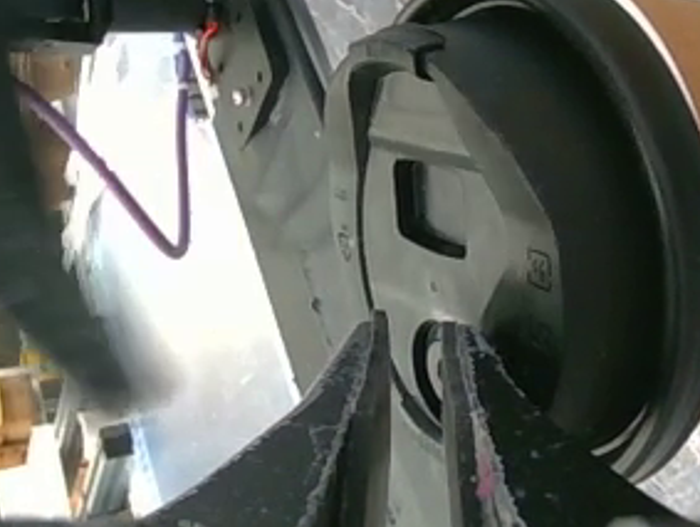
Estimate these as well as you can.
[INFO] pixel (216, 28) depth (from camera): 523 mm
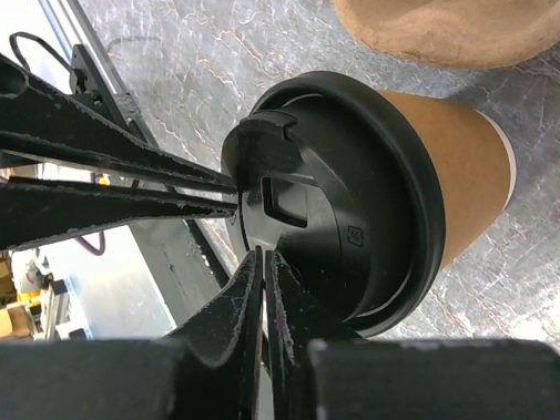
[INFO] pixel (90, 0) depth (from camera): 477 mm
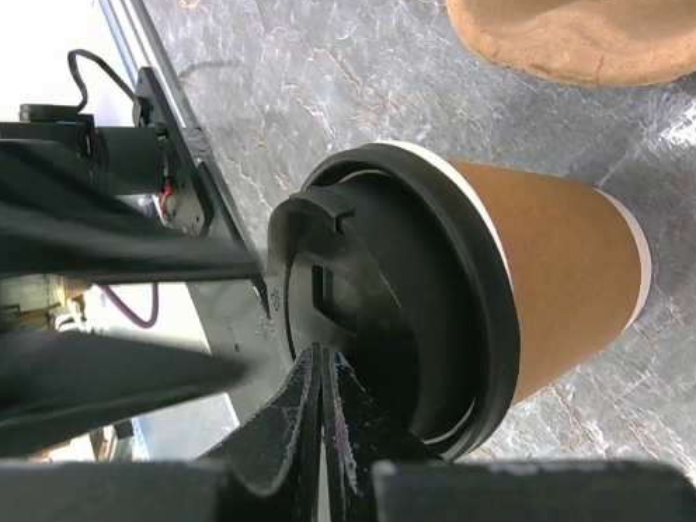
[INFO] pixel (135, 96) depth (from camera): 559 mm
